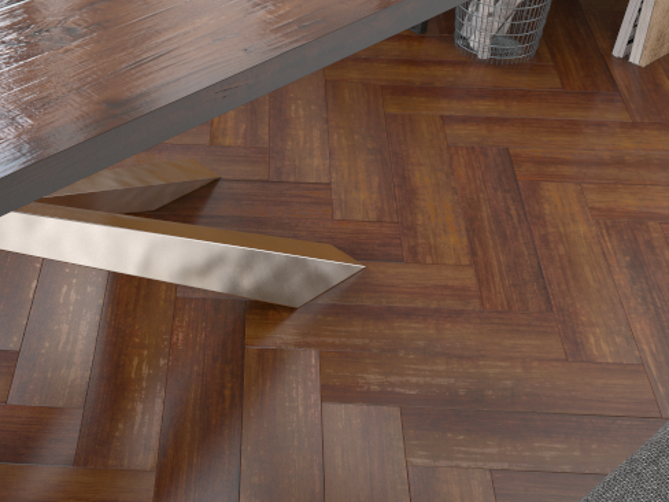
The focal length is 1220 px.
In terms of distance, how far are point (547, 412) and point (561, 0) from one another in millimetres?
1641

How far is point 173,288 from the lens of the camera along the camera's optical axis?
7.57 ft

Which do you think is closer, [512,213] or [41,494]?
[41,494]

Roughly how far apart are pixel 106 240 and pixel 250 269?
12.0 inches

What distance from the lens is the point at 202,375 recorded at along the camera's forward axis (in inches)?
83.6

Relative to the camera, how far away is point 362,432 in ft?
6.72

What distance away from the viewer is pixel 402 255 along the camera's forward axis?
2.45m

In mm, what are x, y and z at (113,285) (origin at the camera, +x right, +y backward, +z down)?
(-423, -2298, 67)

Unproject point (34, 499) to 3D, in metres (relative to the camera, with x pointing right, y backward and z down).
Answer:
(-0.47, -1.87, 0.39)

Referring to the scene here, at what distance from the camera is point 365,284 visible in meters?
2.36

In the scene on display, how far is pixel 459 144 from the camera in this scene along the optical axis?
2.79m

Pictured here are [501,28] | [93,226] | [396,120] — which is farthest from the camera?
[501,28]

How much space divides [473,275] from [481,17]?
880 millimetres

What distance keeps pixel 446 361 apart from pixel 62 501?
732 mm

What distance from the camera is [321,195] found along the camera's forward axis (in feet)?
8.51

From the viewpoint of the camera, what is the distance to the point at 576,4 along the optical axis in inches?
134

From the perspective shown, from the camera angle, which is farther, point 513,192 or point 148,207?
point 513,192

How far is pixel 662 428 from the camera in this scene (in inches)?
64.5

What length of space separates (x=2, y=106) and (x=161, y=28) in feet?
0.87

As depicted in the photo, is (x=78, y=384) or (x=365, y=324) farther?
(x=365, y=324)

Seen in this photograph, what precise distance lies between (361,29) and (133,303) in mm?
872

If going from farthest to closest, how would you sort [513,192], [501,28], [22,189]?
[501,28], [513,192], [22,189]

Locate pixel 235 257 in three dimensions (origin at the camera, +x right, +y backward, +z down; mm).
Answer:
(-180, -2200, 11)
